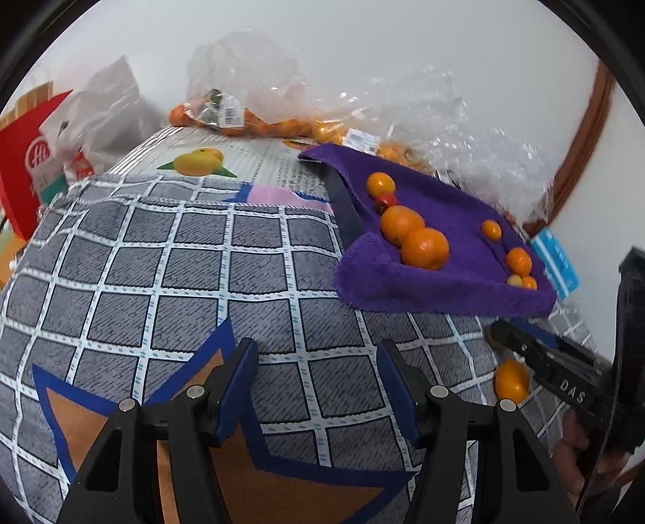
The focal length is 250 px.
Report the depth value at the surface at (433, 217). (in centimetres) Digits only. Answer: 29.5
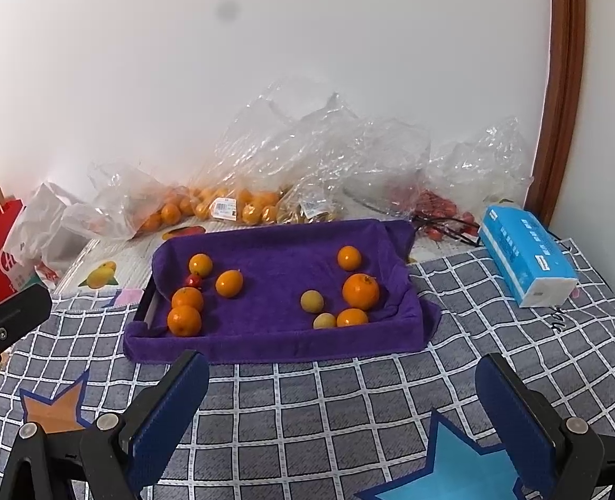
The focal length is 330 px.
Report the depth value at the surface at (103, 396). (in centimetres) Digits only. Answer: 29.8
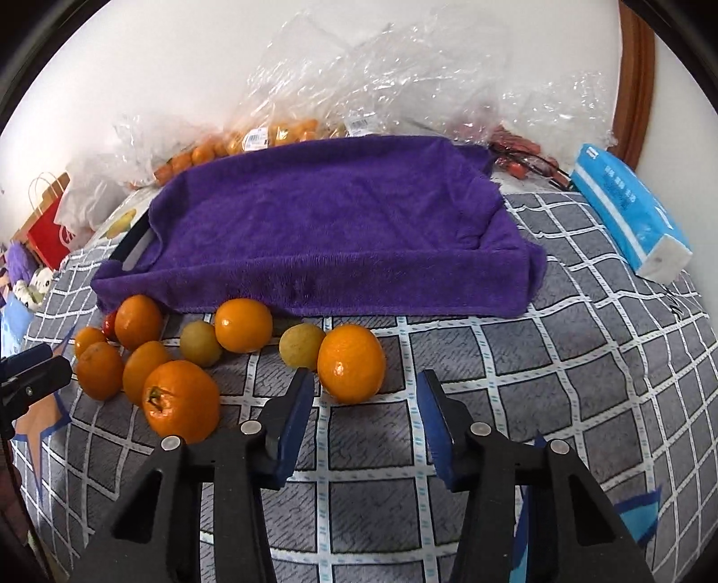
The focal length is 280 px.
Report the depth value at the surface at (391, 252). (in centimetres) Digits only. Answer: 13.7
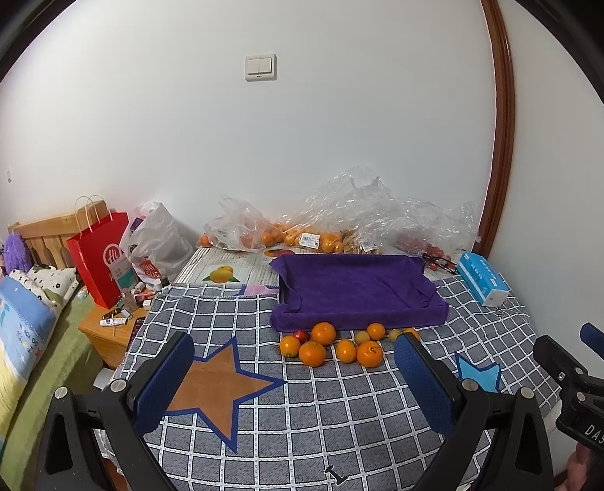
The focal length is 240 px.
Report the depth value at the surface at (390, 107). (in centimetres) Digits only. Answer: 58.7
